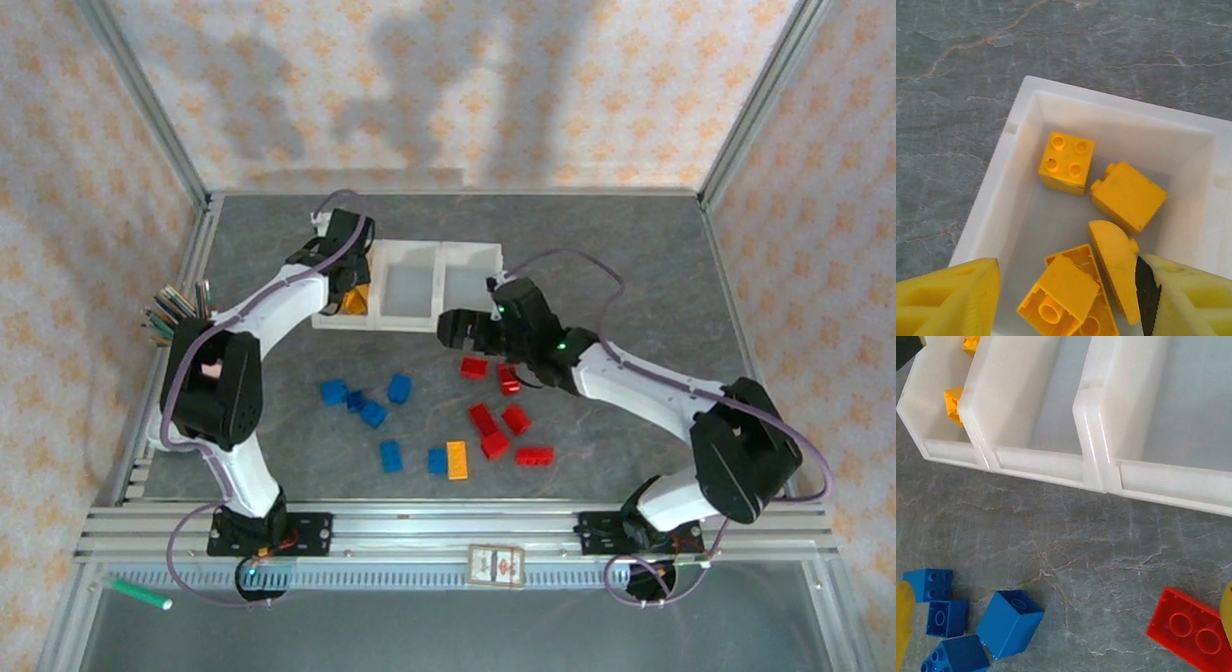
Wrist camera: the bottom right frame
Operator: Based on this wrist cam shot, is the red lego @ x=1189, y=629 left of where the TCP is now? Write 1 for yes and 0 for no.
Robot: 0
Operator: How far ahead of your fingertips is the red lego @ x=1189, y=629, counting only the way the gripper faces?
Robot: About 2.0 inches, forward only.
